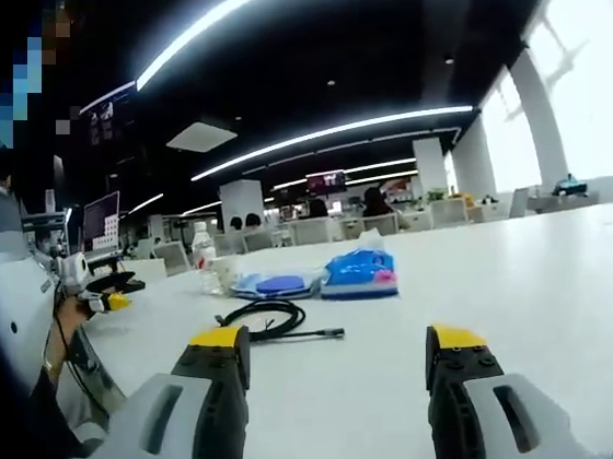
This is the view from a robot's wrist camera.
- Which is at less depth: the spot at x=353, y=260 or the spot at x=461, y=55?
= spot at x=353, y=260
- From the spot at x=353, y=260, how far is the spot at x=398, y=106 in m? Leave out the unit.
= 4.19
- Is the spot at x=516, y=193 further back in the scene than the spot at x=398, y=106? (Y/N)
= N
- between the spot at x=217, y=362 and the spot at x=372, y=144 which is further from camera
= spot at x=372, y=144
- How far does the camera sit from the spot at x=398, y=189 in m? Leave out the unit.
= 5.16
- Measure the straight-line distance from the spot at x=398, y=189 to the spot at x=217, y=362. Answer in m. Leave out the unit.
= 5.64
